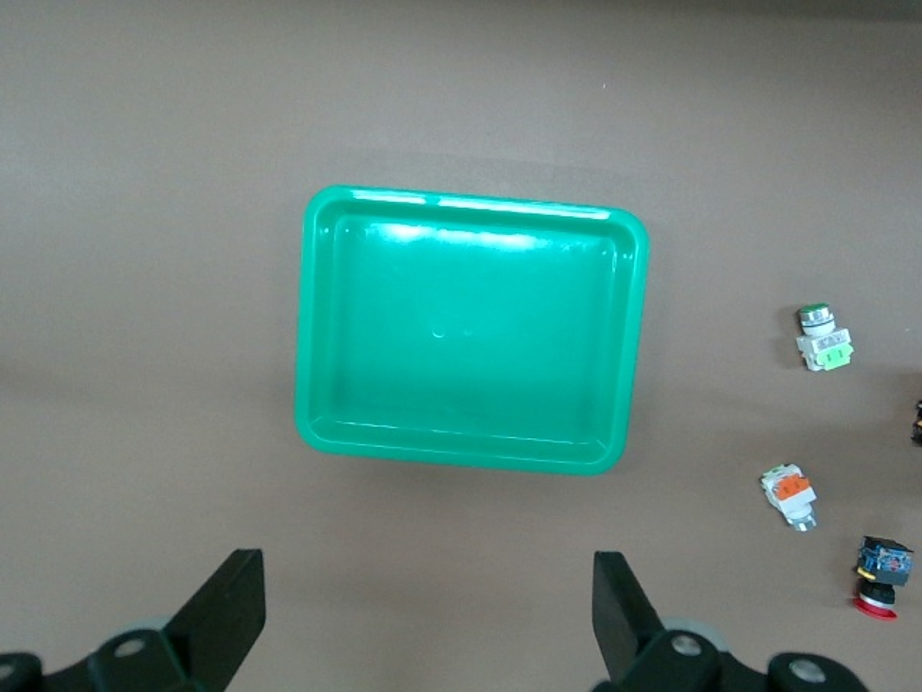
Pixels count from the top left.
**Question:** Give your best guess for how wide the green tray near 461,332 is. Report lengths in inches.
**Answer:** 13.0 inches.

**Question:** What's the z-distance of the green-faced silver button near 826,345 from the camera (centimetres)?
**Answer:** 54.1 centimetres.

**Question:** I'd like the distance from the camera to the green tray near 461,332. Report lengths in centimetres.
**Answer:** 57.2 centimetres.

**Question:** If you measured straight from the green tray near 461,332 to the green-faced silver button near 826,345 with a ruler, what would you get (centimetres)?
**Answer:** 35.8 centimetres.

